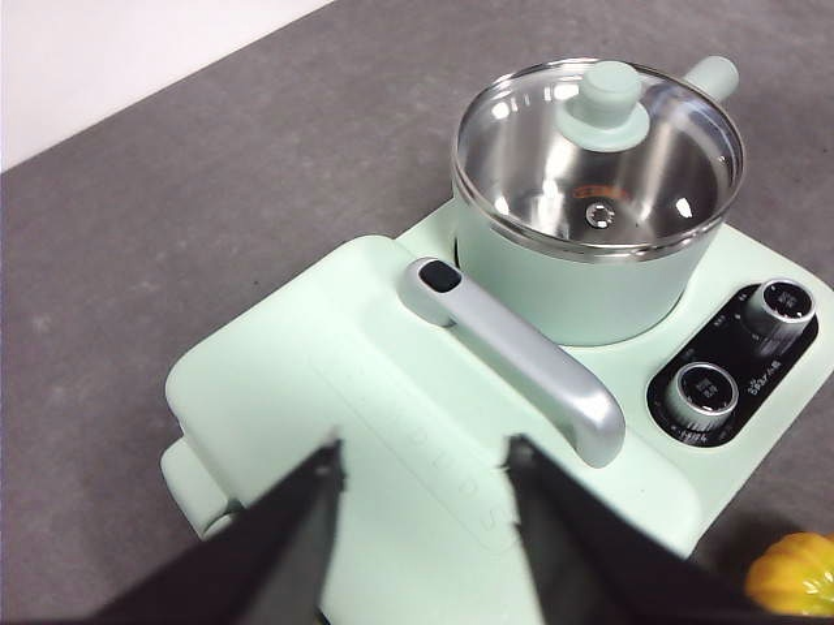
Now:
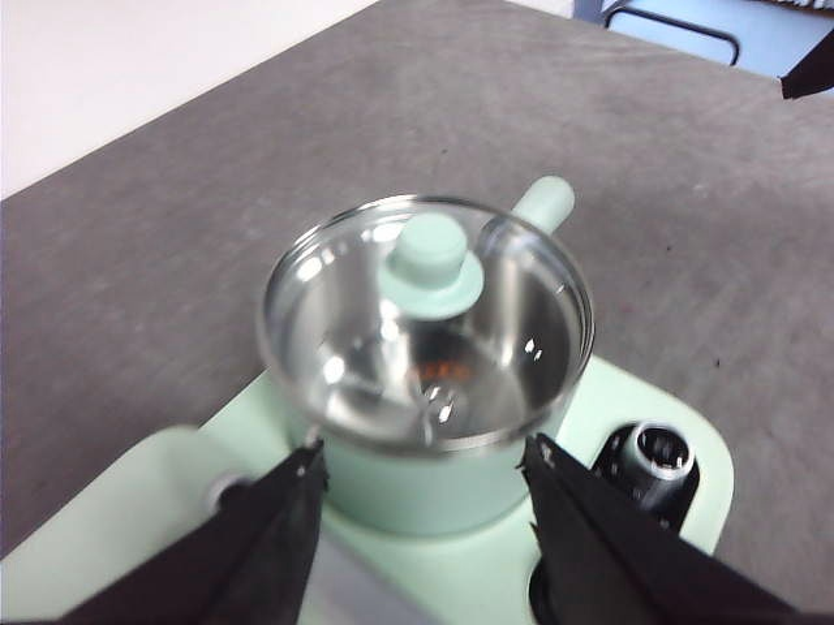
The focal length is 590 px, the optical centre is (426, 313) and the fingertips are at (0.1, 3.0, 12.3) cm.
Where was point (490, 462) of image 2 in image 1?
[630, 277]
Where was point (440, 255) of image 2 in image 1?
[616, 94]
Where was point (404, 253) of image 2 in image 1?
[585, 90]
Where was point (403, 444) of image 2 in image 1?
[561, 245]
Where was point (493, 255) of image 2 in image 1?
[655, 117]
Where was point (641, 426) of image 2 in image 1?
[771, 281]
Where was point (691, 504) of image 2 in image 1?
[804, 352]
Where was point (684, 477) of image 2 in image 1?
[803, 325]
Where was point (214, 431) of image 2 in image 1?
[405, 244]
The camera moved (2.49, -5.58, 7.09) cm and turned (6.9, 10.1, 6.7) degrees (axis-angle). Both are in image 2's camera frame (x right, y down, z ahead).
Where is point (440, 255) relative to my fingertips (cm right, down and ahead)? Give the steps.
Match in image 1: (616, 94)
Lens distortion: small
Corrected for the turn = (616, 94) rotated by (-6.9, -10.1, -6.7) degrees = (481, 165)
Disparity in y = 165 - 255 = -90 px
Pixels from centre = 165 - 313 = -148 px
Depth = (focal length * move down - pixels from centre * move ahead) / disparity = (590 * (-5.58) - (-148) * 7.09) / (-90) = (-3292.2 - (-1049.32)) / (-90) = -2242.88 / (-90) = 24.9 cm
Right of the camera = (x - centre x) * depth / focal length = (440 - 426) * 24.9 / 590 = 0.6 cm
Down from the camera = (y - centre y) * depth / focal length = (255 - 313) * 24.9 / 590 = -2.4 cm
Offset = (right, down, depth) - fingertips = (0.6, -2.4, 24.9) - (0.1, 3.0, 12.3) = (0.5, -5.4, 12.6) cm
Would the fingertips close on that exact spot? no
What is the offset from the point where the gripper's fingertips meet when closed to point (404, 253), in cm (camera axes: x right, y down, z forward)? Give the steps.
Match in image 1: (585, 90)
Lens distortion: small
Corrected for the turn = (585, 90) rotated by (-6.9, -10.1, -6.7) degrees = (453, 163)
Disparity in y = 163 - 253 = -90 px
Pixels from centre = 163 - 313 = -150 px
Depth = (focal length * move down - pixels from centre * move ahead) / disparity = (590 * (-5.58) - (-150) * 7.09) / (-90) = (-3292.2 - (-1063.5)) / (-90) = -2228.7 / (-90) = 24.8 cm
Right of the camera = (x - centre x) * depth / focal length = (404 - 426) * 24.8 / 590 = -0.9 cm
Down from the camera = (y - centre y) * depth / focal length = (253 - 313) * 24.8 / 590 = -2.5 cm
Offset = (right, down, depth) - fingertips = (-0.9, -2.5, 24.8) - (0.1, 3.0, 12.3) = (-1.0, -5.5, 12.5) cm
Would the fingertips close on that exact spot? no
